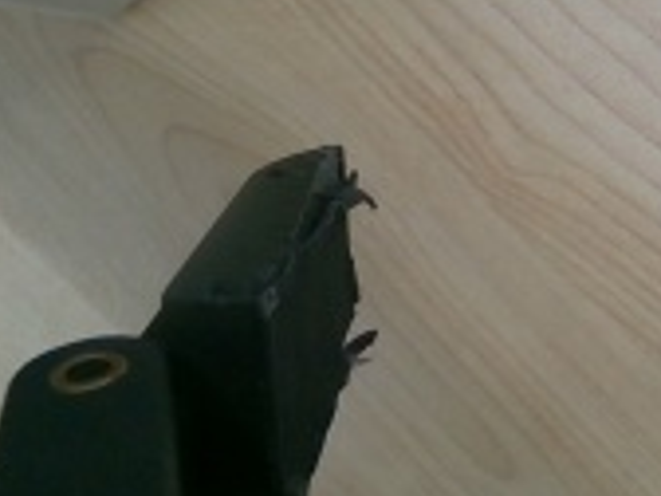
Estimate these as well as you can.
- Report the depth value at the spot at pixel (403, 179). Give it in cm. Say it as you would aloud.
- Twenty-two centimetres.
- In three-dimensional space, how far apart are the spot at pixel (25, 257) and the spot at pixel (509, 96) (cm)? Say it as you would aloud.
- Thirteen centimetres.
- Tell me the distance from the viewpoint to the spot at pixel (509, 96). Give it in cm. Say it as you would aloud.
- Twenty-one centimetres.
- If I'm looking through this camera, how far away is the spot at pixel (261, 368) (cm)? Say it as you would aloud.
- Seven centimetres.
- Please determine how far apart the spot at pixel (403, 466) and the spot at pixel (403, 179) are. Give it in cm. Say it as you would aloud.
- Eight centimetres.
